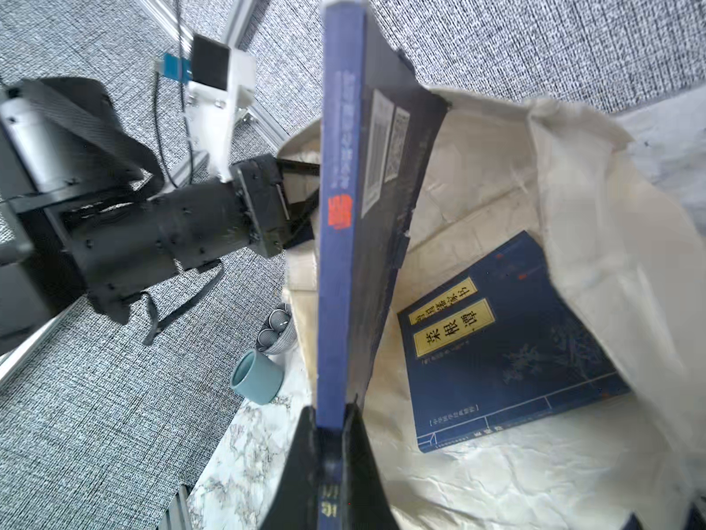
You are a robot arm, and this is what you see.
Prompt: Is the distance from the camera to the navy book at pixel (338,229) greater than the distance to the teal cup at pixel (256,376)?
Response: No.

Prompt: Is the distance from the camera to the spot at (476,500) greater than the distance to the spot at (308,45)?
Response: No.

Prompt: Is the distance from the camera to the spot at (42,275) greater than the distance to the spot at (76,438)?
Response: No.

Prompt: Is the distance from the camera to the spot at (94,444) greater than the distance to the spot at (300,449)?
Response: Yes.

Prompt: At what distance from the camera does the spot at (60,385) appear?
Response: 20.1 in.

Prompt: What is the direct line distance between the teal cup at pixel (256,376) and the navy book at pixel (338,229)?
Response: 21.2 in.

Prompt: What's the straight distance from the spot at (42,275) over to the spot at (76,438)?
Response: 22.3 in.

